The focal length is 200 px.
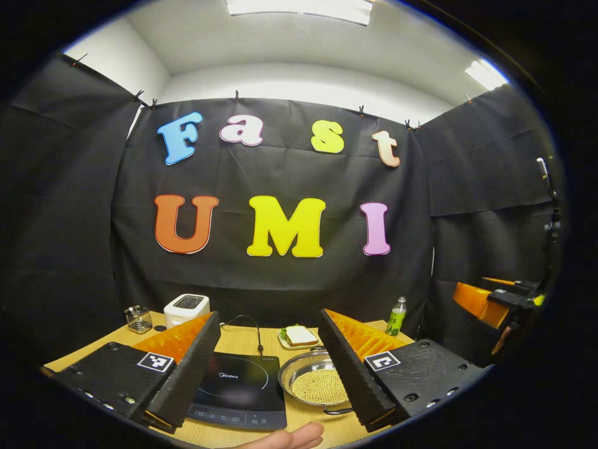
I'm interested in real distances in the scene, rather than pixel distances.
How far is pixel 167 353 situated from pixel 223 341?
0.681 meters

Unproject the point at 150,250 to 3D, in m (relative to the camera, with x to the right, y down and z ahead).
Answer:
(-0.670, 0.135, 0.715)

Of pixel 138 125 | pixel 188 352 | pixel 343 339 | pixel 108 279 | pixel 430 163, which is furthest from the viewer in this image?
pixel 430 163

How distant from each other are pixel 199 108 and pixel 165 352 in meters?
1.259

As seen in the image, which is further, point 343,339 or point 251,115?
point 251,115

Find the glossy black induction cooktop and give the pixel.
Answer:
[241,390]

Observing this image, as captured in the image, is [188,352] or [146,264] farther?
[146,264]

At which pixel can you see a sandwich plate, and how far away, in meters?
[300, 337], 0.628 meters

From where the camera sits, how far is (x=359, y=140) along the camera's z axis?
1.009 m

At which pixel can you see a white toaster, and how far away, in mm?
(186, 309), 510 mm

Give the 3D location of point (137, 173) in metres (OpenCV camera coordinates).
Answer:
(-0.808, -0.304, 0.733)

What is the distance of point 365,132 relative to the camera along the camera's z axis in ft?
3.364

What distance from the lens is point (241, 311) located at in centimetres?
78.7

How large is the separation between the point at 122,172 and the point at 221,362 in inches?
42.89

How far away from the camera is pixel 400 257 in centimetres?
96.1

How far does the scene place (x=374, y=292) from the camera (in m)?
0.919

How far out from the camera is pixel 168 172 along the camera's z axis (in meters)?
0.794

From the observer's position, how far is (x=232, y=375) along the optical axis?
35.5 cm

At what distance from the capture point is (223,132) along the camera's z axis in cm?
87.9

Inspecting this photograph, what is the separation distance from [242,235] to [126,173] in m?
0.750
